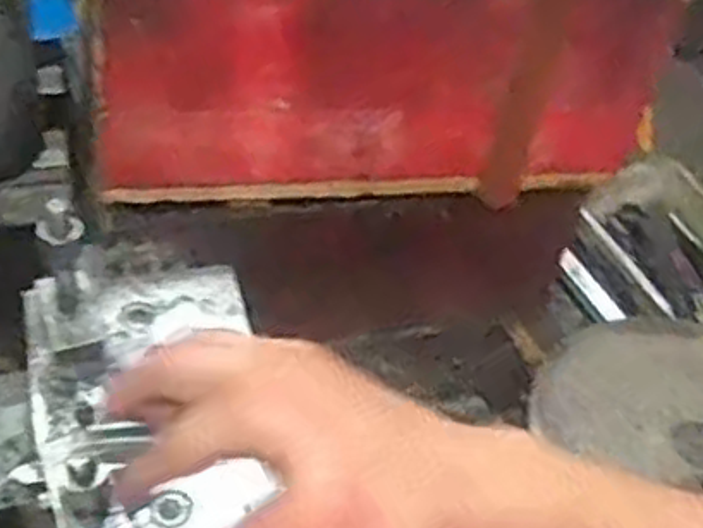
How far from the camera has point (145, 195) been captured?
2.109 ft

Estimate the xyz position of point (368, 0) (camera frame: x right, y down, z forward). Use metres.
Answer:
(0.010, -0.150, 0.582)

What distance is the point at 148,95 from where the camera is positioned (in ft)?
1.97

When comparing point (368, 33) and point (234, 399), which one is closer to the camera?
point (234, 399)

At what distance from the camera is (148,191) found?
0.64m

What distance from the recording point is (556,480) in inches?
13.57

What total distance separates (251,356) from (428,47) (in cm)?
32.3

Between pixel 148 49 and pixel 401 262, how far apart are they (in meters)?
0.39

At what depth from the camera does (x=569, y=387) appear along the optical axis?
24.45 inches

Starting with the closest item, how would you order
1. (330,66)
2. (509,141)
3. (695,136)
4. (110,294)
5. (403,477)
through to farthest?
(403,477)
(110,294)
(330,66)
(509,141)
(695,136)

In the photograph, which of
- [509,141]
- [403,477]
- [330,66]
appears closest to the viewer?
[403,477]

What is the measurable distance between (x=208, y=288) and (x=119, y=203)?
118mm

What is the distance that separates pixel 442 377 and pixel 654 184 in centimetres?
30.2

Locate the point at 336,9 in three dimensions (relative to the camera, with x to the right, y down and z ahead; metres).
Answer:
(-0.009, -0.145, 0.582)

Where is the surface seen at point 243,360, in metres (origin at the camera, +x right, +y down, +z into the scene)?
(-0.036, 0.031, 0.338)

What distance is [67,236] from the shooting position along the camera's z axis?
0.49 metres

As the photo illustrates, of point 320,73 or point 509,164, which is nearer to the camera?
point 320,73

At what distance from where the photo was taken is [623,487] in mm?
347

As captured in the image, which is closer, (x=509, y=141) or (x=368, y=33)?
(x=368, y=33)

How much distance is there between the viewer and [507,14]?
603mm

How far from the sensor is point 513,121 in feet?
2.19

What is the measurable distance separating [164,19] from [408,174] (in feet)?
0.63

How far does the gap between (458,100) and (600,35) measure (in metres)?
0.09
